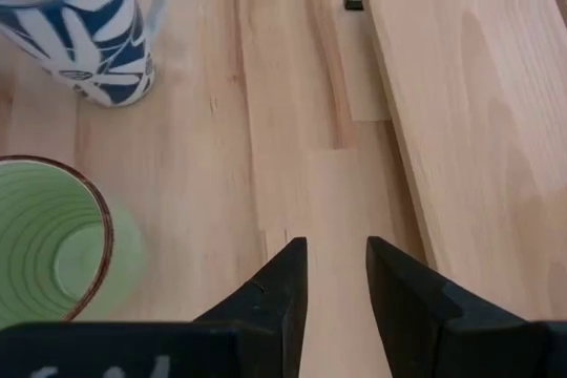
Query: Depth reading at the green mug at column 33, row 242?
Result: 21.0 centimetres
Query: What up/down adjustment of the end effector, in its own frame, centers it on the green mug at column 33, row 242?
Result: 4.7 centimetres down
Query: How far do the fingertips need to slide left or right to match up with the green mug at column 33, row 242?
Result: 18.1 centimetres left
